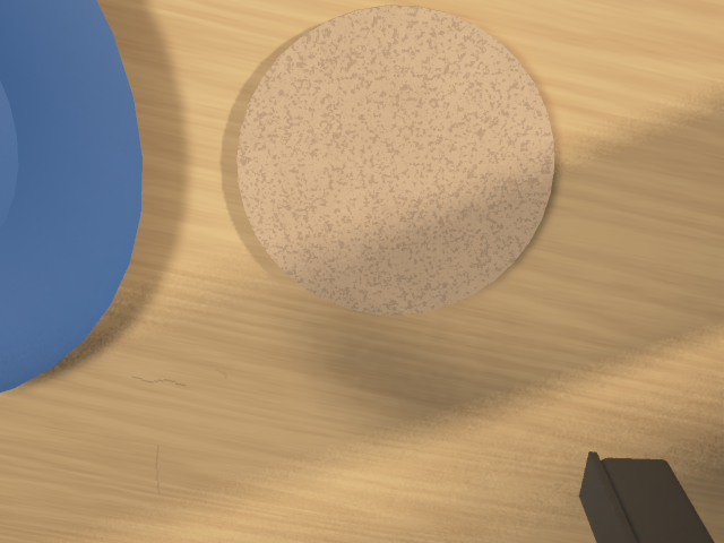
- 3D distance between the coaster located at (395, 160) and the spot at pixel (528, 259): 51 millimetres
- the coaster located at (395, 160) distance from viewpoint: 176 millimetres
- the spot at pixel (615, 35)-to-spot at pixel (528, 259) depth gap: 27 millimetres
- the spot at pixel (551, 35) camera range: 166 millimetres
- distance from the spot at pixel (218, 243) to the spot at pixel (541, 138): 97 millimetres
